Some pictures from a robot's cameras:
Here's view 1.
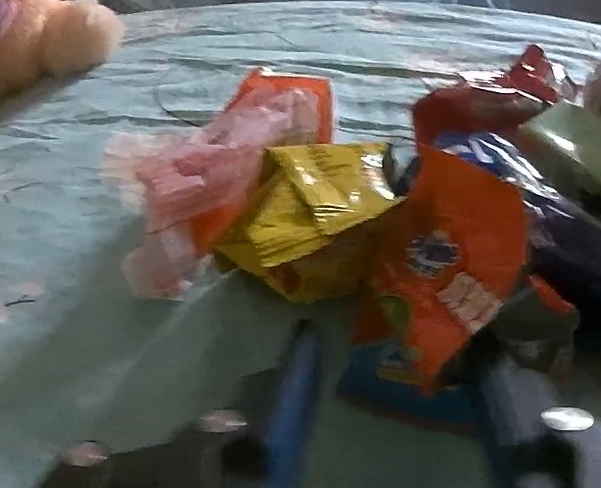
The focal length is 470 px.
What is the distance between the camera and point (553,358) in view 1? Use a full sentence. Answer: The camera is separated from point (553,358) in view 1 by 116 mm.
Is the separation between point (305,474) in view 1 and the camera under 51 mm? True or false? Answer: false
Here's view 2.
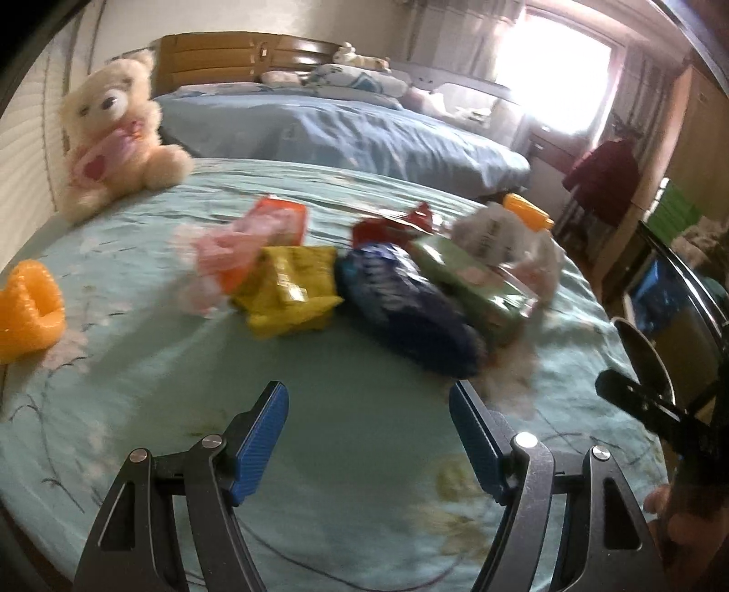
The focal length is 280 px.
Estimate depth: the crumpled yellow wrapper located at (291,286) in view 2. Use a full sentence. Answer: The camera sees the crumpled yellow wrapper located at (291,286) in view 2 at a depth of 139 mm.
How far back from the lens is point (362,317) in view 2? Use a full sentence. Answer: Looking through the camera, point (362,317) in view 2 is about 196 mm away.
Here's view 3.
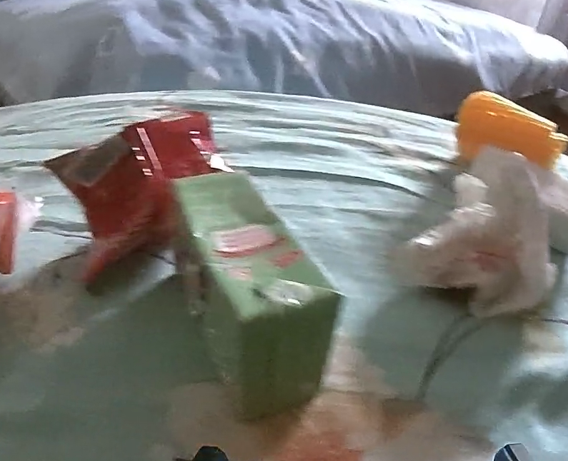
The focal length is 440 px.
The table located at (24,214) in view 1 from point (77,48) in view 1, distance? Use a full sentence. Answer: Measured point to point, the table located at (24,214) in view 1 and point (77,48) in view 1 are 167 mm apart.
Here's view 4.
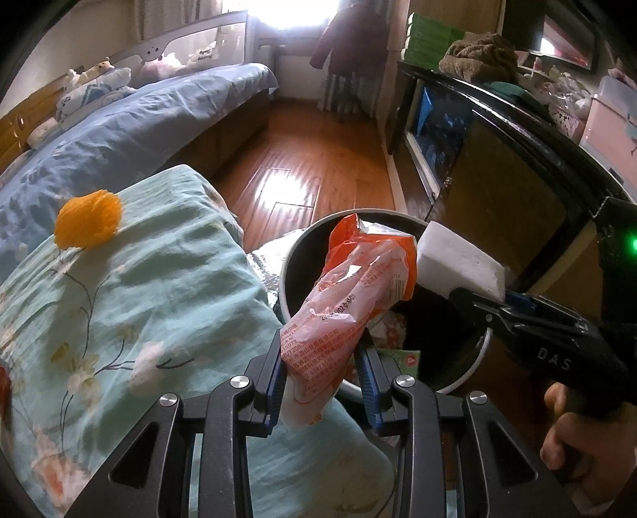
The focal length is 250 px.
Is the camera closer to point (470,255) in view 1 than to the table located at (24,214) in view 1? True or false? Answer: true
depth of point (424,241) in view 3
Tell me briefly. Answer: Point (424,241) in view 3 is at a depth of 189 mm.
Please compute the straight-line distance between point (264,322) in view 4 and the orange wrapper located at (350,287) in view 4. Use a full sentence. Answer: The straight-line distance between point (264,322) in view 4 and the orange wrapper located at (350,287) in view 4 is 73 mm.
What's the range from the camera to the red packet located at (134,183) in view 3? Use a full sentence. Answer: The depth at the red packet located at (134,183) in view 3 is 180 mm.
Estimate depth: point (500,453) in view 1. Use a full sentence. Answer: The range from the camera to point (500,453) in view 1 is 73 mm.
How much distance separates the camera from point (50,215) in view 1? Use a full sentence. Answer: The camera is separated from point (50,215) in view 1 by 216 mm.
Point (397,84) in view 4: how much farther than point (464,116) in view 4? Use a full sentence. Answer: Compared with point (464,116) in view 4, point (397,84) in view 4 is farther from the lens by 579 mm.
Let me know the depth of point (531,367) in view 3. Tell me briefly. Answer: The depth of point (531,367) in view 3 is 162 mm.
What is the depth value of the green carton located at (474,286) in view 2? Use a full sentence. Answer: From the lens, the green carton located at (474,286) in view 2 is about 172 mm away.
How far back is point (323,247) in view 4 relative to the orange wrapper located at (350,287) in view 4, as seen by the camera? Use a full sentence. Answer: The depth gap between the orange wrapper located at (350,287) in view 4 and the farther point (323,247) in view 4 is 140 mm.
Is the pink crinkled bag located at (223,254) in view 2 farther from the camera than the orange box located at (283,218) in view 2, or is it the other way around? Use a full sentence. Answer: Checking the pink crinkled bag located at (223,254) in view 2 against the orange box located at (283,218) in view 2, the farther from the camera turns out to be the orange box.
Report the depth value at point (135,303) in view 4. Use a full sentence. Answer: From where the picture was taken, point (135,303) in view 4 is about 150 mm away.
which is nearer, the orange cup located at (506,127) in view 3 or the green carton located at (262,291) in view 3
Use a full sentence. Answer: Of the orange cup located at (506,127) in view 3 and the green carton located at (262,291) in view 3, the lower depth value goes to the green carton.
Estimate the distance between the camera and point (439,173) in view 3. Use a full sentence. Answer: From where the picture was taken, point (439,173) in view 3 is about 296 mm away.
